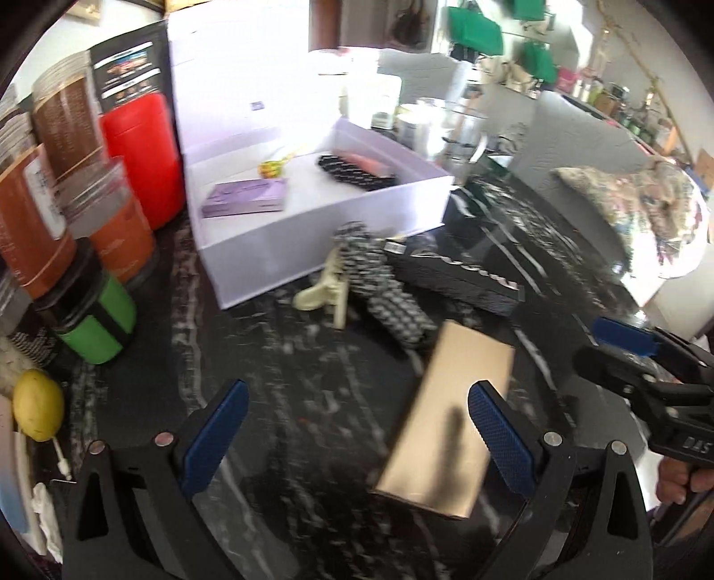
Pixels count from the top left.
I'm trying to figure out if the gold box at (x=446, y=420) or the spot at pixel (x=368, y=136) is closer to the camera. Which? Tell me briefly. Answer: That would be the gold box at (x=446, y=420).
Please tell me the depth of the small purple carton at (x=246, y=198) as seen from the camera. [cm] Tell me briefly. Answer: Its depth is about 25.0 centimetres.
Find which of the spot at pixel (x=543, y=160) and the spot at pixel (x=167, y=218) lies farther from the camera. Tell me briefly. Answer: The spot at pixel (x=543, y=160) is farther.
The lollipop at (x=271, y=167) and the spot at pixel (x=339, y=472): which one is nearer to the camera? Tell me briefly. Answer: The spot at pixel (x=339, y=472) is the nearer one.
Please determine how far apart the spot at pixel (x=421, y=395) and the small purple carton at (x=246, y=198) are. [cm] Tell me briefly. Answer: 24.4 centimetres or so.
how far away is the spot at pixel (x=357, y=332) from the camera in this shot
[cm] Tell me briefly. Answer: 18.7 centimetres, roughly.
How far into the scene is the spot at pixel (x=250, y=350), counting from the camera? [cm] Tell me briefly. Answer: It's 17.3 centimetres away.
